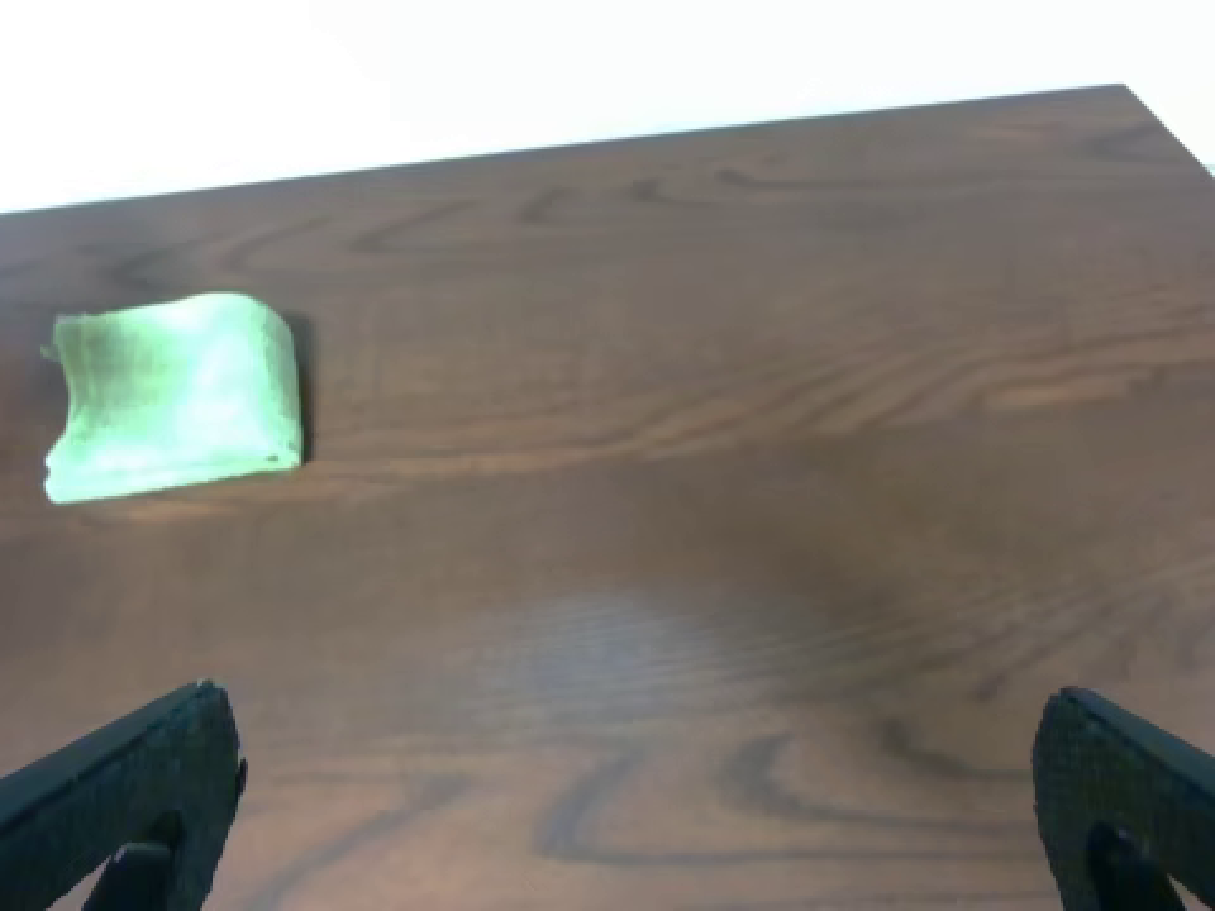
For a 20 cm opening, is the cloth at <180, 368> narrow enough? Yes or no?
yes
